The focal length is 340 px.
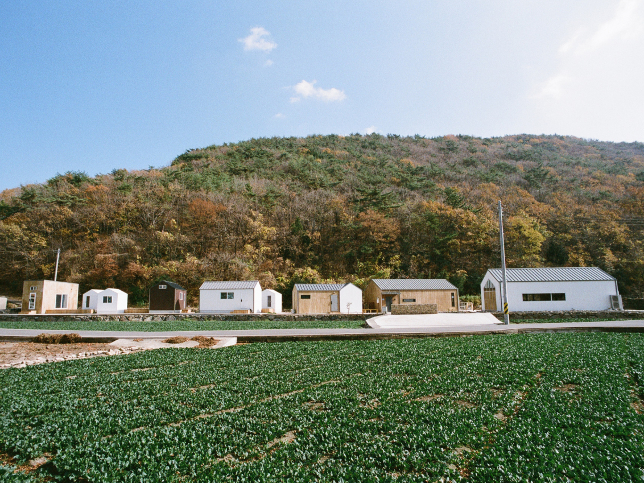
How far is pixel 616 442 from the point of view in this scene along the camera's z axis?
4.07m

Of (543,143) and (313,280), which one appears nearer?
(313,280)

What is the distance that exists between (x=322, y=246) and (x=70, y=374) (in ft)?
95.7

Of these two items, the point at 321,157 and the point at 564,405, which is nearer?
the point at 564,405

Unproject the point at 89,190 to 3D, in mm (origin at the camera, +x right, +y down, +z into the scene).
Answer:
(-25795, -5608, 36627)

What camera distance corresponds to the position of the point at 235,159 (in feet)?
168

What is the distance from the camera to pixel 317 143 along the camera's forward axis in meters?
68.0

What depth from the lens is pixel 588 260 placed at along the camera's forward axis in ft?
108

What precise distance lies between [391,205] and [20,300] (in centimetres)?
3774

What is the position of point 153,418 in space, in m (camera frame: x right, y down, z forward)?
(-2.41, 2.52, 4.77)

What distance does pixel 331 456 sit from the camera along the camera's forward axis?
372 centimetres

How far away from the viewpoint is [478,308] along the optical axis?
28.4 m

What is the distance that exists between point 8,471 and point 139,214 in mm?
35625

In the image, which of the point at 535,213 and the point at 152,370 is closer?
the point at 152,370

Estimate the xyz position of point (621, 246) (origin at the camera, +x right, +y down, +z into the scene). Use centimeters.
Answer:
(2728, 41, 3241)

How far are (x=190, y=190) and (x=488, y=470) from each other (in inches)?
1534

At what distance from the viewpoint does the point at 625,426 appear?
4.57m

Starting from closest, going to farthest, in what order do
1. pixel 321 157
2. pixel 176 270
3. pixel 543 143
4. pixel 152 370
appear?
pixel 152 370 → pixel 176 270 → pixel 321 157 → pixel 543 143

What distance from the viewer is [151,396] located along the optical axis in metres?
5.75

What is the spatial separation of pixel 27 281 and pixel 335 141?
56911mm

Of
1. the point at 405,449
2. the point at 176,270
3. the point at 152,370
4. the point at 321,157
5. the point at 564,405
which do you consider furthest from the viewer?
the point at 321,157

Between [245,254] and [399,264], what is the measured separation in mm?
14986

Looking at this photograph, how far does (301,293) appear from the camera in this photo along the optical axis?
25.3 m
